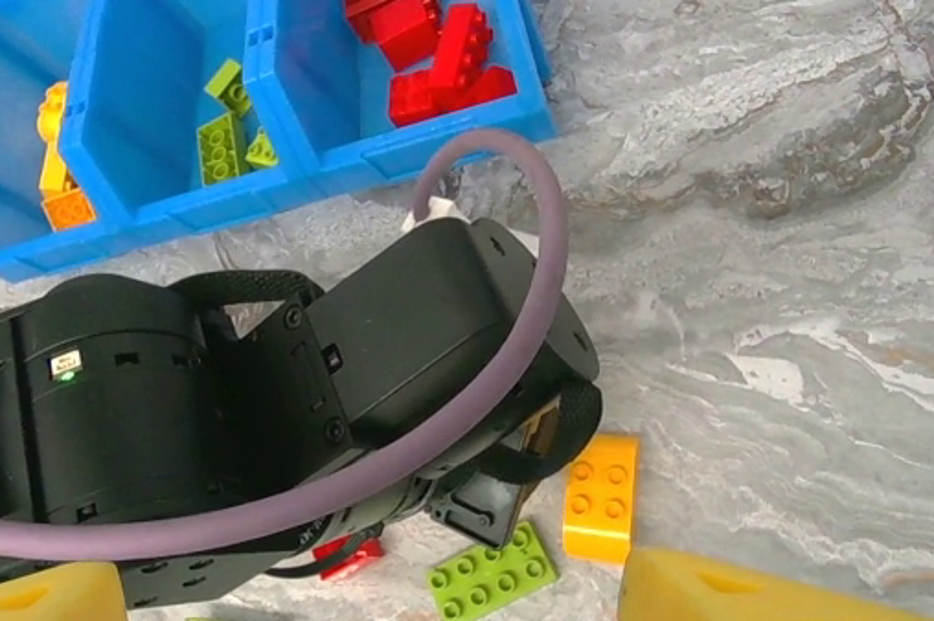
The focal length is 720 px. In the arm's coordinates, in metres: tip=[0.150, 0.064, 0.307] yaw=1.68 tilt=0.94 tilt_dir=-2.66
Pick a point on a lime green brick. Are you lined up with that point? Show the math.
Lime green brick: pixel (493, 575)
Going straight down, the gripper lands at: (650, 611)
Error right in the picture ≈ -0.072 m
Error up in the picture ≈ 0.019 m
Picture right, in the arm's axes = (cos(yaw), sin(yaw)) = (cos(1.68), sin(1.68)) = (-0.109, 0.994)
Picture up, in the arm's axes = (-sin(yaw), cos(yaw)) = (-0.994, -0.109)
Move = error right · picture right + error up · picture up = -0.072 · (-0.109, 0.994) + 0.019 · (-0.994, -0.109) = (-0.011, -0.074) m
Target = tip + move = (0.150, 0.064) + (-0.011, -0.074) = (0.139, -0.010) m
Distance to move = √((-0.011)² + (-0.074)²) = 0.075 m
Lined up (within 0.02 m)? 0.075 ≥ 0.02, so no
